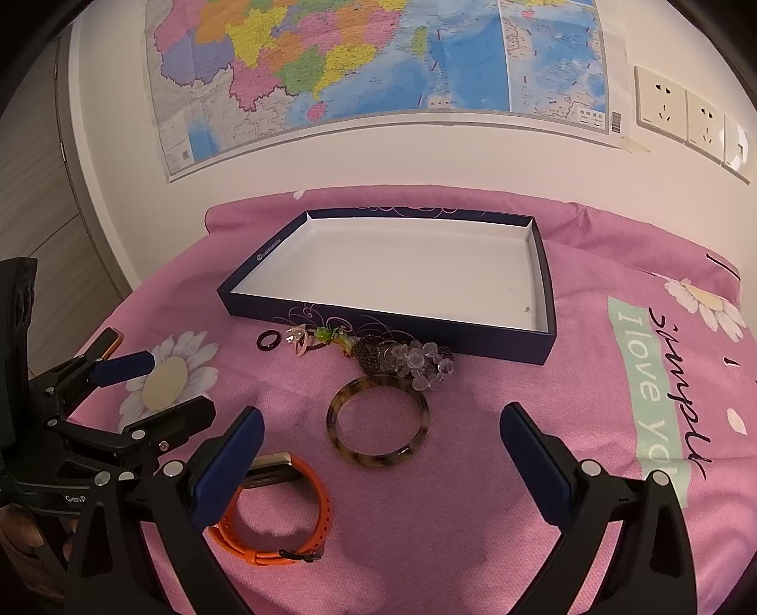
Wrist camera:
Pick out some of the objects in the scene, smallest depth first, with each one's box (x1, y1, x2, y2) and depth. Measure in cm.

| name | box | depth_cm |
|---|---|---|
| orange smartwatch | [209, 452, 333, 566] | 13.3 |
| dark blue box lid | [218, 208, 556, 364] | 17.4 |
| clear beaded hair tie | [352, 335, 454, 391] | 18.8 |

